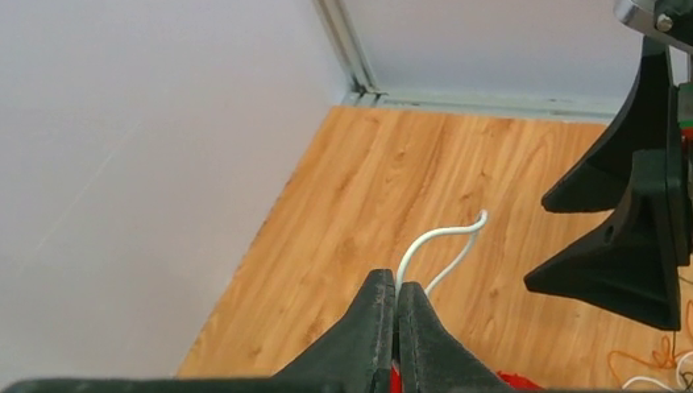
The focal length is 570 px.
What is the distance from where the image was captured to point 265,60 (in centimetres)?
75.3

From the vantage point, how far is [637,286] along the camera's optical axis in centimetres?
25.8

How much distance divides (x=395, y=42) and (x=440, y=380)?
0.81 meters

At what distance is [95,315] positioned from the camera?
0.58m

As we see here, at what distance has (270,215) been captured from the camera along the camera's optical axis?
788 millimetres

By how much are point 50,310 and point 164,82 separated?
0.824 ft

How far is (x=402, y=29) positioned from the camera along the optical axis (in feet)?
2.70

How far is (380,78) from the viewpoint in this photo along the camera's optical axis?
3.022 ft

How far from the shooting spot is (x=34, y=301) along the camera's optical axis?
529mm

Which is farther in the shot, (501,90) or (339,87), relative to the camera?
(339,87)

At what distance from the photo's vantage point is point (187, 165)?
0.66 metres

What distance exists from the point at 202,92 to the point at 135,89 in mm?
89

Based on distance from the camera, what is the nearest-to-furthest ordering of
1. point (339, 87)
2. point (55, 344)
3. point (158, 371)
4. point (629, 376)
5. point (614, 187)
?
point (614, 187)
point (629, 376)
point (55, 344)
point (158, 371)
point (339, 87)

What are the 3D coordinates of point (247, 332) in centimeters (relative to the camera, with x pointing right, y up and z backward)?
(-11.6, -16.1, -67.9)

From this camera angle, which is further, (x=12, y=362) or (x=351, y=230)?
(x=351, y=230)

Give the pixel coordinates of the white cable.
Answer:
[444, 231]

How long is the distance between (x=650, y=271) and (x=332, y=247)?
495 millimetres

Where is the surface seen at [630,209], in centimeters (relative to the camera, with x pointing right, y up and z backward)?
(11.2, -0.5, -21.4)
